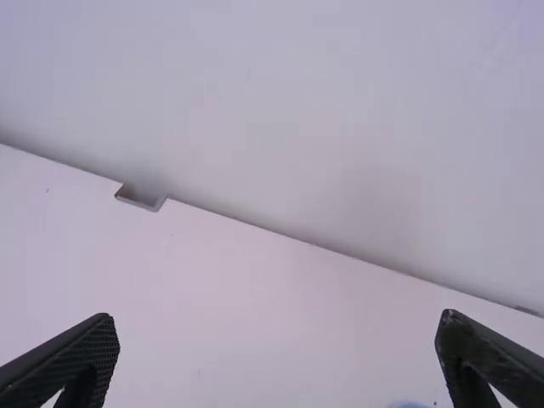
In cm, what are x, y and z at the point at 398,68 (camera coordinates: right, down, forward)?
(11.9, -13.2, 31.4)

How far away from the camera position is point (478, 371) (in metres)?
0.075

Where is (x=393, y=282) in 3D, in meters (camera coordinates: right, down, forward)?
(0.164, 0.101, 0.452)

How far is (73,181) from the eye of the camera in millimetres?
458

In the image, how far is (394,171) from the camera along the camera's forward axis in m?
0.385

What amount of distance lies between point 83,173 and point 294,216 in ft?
1.002

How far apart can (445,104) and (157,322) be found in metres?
0.367

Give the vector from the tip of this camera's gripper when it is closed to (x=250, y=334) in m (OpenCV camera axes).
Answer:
(-0.025, 0.103, 0.267)

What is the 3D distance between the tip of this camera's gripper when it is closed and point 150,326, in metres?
0.295

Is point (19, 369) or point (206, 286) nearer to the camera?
point (19, 369)

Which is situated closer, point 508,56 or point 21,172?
point 508,56

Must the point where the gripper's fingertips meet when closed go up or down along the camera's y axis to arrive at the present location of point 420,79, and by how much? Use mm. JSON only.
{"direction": "up", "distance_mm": 157}

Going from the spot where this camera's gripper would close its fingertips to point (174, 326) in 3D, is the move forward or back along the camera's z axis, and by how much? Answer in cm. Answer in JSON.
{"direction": "forward", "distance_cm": 25.5}

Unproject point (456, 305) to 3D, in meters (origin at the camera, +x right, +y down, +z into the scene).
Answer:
(0.246, 0.131, 0.445)

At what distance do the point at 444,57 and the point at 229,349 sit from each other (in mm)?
351

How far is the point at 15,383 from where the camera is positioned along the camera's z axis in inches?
2.37

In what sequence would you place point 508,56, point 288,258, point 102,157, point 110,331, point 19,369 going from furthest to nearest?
point 102,157, point 288,258, point 508,56, point 110,331, point 19,369

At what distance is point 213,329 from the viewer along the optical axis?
1.172 ft

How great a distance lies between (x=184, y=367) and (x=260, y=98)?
11.42 inches

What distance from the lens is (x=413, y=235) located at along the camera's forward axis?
0.440 meters

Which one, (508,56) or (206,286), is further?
(206,286)

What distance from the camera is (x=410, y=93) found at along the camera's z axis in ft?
1.067

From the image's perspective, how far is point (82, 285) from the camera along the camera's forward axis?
1.180 ft

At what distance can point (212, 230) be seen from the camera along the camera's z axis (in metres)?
0.450

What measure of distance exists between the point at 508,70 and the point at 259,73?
0.231 metres

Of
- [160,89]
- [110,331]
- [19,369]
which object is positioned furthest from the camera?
[160,89]

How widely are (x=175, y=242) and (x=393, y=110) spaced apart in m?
0.299
